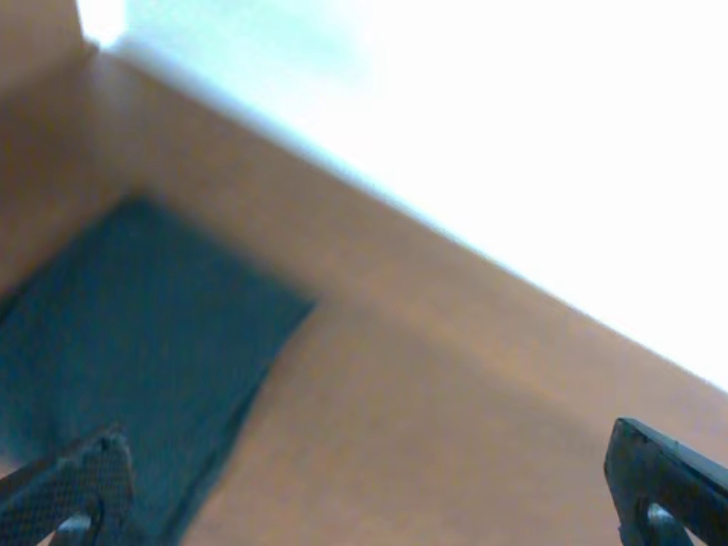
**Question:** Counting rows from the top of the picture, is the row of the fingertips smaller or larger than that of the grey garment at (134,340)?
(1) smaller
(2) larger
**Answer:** 2

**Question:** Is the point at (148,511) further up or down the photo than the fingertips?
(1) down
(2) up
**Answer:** 1

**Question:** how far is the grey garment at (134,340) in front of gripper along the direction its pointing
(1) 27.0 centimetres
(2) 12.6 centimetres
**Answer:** 1

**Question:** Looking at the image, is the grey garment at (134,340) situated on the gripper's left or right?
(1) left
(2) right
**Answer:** 1

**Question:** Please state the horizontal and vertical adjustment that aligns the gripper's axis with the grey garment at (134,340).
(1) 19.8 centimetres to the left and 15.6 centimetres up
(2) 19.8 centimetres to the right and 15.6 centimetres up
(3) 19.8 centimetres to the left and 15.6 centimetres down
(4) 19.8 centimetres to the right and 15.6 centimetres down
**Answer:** 3

